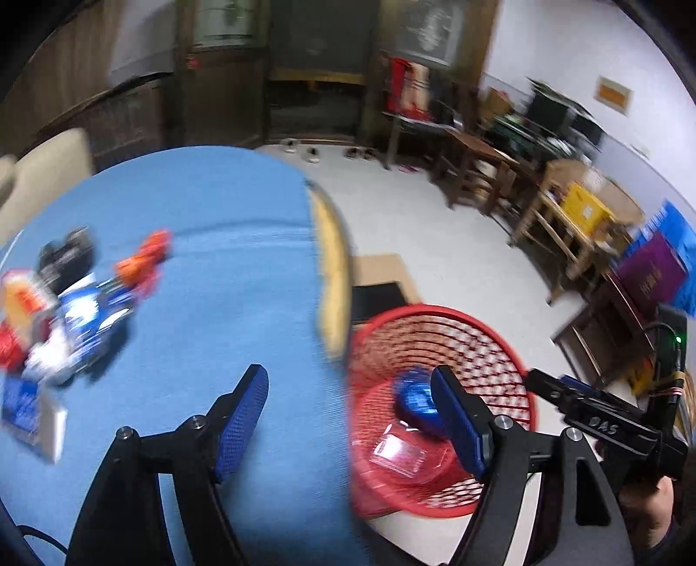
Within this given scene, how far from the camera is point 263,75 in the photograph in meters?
1.581

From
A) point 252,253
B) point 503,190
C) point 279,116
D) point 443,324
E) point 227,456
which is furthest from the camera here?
point 279,116

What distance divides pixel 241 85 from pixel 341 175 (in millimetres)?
1139

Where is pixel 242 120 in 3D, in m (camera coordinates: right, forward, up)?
(-0.860, 1.721, 1.467)

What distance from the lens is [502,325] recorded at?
108.3cm

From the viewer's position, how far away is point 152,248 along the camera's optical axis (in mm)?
230

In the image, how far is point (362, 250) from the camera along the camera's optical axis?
1.295 m

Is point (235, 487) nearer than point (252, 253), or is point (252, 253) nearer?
point (235, 487)

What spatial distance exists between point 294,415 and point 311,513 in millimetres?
74

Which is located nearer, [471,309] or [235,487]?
[235,487]

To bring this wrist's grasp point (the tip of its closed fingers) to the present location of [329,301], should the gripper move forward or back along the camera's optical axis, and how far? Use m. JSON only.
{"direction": "forward", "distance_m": 0.116}

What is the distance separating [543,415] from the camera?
2.473 ft

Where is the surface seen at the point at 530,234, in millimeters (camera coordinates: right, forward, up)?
(1278, 1501, 449)

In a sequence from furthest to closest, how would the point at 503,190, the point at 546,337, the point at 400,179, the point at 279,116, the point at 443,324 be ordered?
the point at 279,116, the point at 400,179, the point at 503,190, the point at 546,337, the point at 443,324

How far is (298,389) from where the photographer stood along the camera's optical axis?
18.9 centimetres

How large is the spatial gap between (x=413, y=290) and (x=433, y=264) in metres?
0.854

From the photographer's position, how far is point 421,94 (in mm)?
1773

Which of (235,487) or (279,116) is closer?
(235,487)

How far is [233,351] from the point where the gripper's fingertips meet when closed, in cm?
11.5

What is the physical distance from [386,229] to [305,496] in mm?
1417

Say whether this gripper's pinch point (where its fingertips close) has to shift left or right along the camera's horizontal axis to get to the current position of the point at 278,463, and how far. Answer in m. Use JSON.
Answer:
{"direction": "left", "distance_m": 0.046}

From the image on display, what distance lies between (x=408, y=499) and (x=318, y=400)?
0.396 ft

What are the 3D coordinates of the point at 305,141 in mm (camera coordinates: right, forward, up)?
(-400, 2248, 1522)

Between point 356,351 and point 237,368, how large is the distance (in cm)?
13.6

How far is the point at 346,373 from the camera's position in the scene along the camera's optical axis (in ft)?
0.670

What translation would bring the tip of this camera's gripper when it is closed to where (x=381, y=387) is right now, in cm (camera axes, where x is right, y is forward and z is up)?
(5.0, 24.0, -9.4)

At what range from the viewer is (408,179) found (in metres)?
1.943
